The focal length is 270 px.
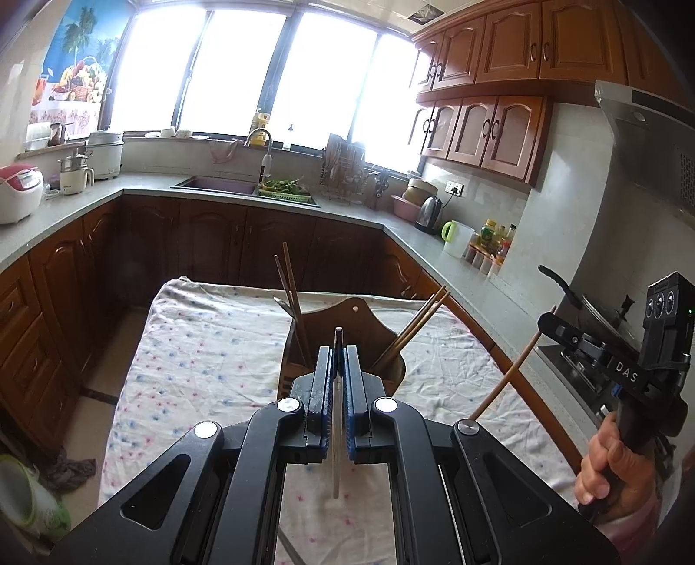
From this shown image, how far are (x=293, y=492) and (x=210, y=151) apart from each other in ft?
5.99

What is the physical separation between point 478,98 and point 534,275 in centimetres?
96.0

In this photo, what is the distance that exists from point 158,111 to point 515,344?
244.6 centimetres

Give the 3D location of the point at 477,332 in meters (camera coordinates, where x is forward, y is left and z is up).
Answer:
(0.710, -0.426, -0.140)

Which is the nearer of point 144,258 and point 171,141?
point 144,258

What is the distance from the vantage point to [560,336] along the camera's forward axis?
155mm

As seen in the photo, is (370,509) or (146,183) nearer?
(370,509)

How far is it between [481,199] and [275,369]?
153.5cm

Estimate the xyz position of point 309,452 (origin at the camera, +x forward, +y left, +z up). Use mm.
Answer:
(67, 7, -49)

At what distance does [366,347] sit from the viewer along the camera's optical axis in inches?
13.72

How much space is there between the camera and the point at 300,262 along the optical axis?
1415 millimetres

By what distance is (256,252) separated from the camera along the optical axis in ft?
4.39

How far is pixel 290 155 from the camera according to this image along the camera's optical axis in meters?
1.60

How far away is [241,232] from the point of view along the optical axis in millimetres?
1264

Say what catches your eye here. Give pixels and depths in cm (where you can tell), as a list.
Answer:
- thin metal utensil (336, 435)
- flowered cloth (209, 348): 42.0 cm
- sink (217, 185)
- wok (608, 313)
- wooden utensil holder (374, 317): 33.9 cm

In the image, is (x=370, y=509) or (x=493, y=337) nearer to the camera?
(x=370, y=509)

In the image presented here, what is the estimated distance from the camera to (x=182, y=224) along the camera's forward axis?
116.5 centimetres

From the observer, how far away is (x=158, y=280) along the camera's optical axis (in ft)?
4.19
